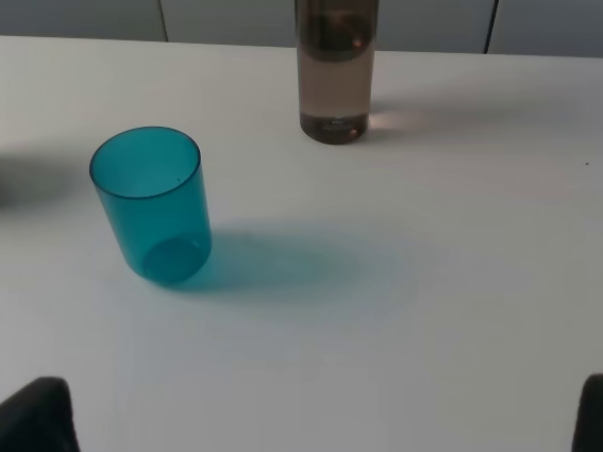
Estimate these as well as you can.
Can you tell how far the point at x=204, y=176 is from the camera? About 54.4cm
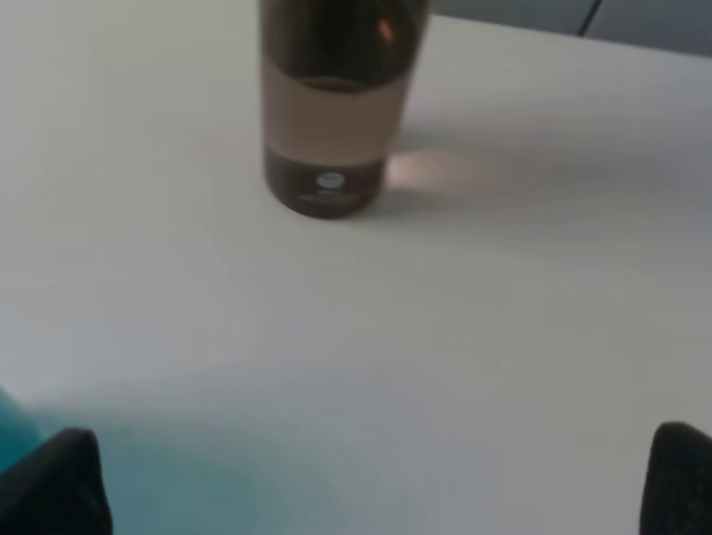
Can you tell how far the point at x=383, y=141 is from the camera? About 32.1cm
